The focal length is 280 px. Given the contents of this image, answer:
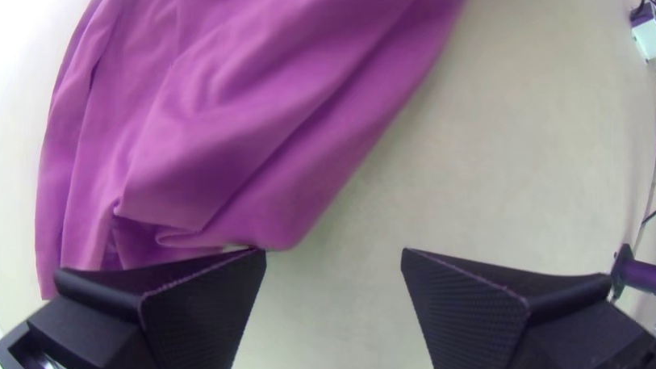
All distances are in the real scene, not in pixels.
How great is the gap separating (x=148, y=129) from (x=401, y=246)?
139 millimetres

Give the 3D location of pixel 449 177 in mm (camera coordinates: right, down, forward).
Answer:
(67, -4, 143)

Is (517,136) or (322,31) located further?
(517,136)

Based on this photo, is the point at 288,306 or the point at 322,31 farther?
the point at 288,306

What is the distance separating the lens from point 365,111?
0.394 feet

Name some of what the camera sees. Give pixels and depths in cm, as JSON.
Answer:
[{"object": "cloth", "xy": [271, 106], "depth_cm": 10.4}]

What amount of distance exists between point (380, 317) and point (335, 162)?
92mm

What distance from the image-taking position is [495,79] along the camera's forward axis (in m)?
0.143

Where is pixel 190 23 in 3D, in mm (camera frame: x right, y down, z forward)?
(-77, -89, 122)

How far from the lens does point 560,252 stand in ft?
0.484

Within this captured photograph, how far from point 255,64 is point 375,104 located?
56 millimetres

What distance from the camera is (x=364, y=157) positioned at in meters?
0.130

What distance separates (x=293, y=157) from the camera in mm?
113

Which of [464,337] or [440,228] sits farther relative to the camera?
[440,228]

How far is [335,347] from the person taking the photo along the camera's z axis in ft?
0.468

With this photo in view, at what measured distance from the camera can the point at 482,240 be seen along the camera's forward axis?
0.144 m

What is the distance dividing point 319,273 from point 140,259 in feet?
0.310

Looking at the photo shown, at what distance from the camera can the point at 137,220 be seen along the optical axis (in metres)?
0.102
